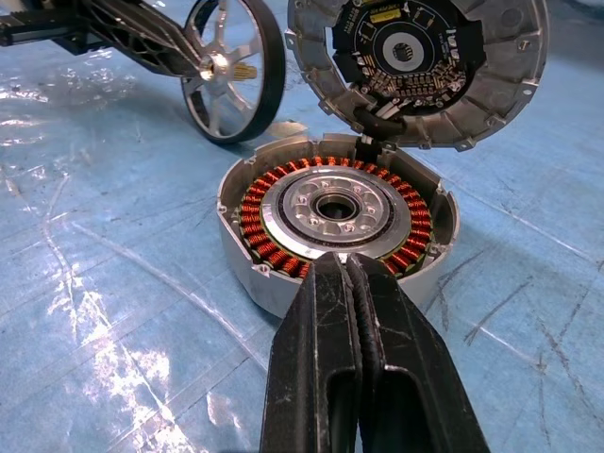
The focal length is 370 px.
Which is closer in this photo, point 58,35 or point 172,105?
point 58,35

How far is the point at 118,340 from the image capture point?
140 millimetres

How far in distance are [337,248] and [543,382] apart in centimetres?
8.6

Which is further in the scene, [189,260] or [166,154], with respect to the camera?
[166,154]

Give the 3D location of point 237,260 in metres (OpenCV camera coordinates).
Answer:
(-0.023, 0.012, 0.138)

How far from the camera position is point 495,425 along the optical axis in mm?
122

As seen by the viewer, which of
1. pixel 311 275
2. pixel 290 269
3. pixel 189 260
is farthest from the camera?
pixel 189 260

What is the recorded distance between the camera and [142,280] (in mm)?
160

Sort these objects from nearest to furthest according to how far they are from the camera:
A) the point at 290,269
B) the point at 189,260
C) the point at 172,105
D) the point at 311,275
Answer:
the point at 311,275, the point at 290,269, the point at 189,260, the point at 172,105

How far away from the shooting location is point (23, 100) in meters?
0.28

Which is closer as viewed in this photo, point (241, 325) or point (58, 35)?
point (241, 325)

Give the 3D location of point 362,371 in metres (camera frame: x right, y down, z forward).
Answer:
(0.011, 0.024, 0.064)

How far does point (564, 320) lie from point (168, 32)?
0.24 m

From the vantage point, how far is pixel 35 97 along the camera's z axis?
28.0 centimetres

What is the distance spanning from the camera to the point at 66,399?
0.410 feet

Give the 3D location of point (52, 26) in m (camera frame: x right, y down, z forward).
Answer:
(-0.143, -0.116, 0.211)

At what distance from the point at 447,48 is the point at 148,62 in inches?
6.90

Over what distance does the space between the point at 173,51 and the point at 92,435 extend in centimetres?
19.2

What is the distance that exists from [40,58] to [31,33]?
0.527 feet

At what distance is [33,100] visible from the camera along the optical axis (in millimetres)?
276

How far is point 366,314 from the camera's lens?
0.07 meters

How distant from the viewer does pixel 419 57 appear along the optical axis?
0.455 feet

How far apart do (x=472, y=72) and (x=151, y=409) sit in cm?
16.0
